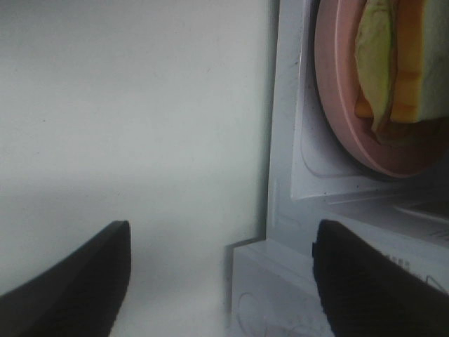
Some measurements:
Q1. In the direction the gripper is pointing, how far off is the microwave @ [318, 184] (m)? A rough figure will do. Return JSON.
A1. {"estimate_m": 0.16}

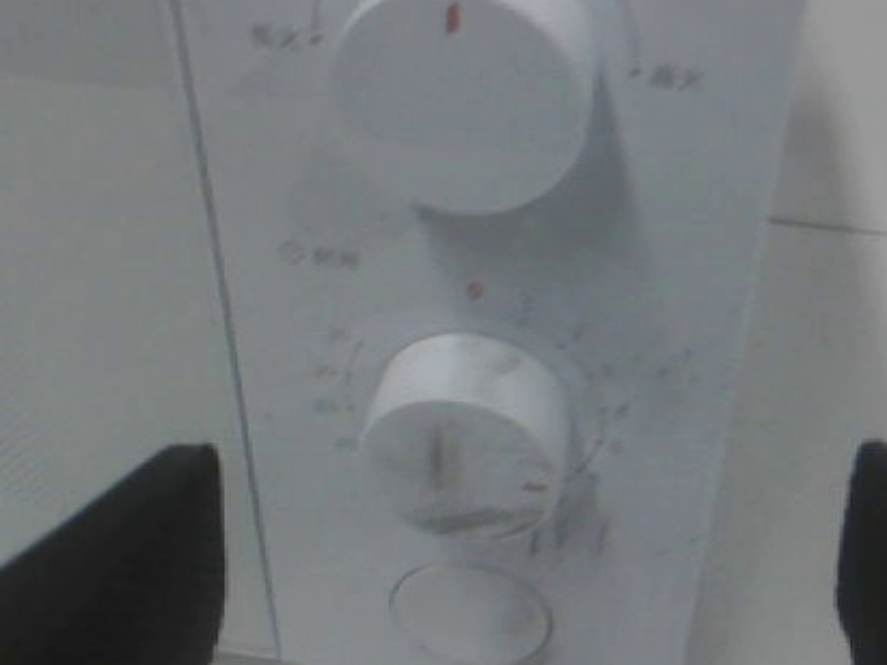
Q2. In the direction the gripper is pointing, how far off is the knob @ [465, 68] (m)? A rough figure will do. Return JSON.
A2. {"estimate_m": 0.04}

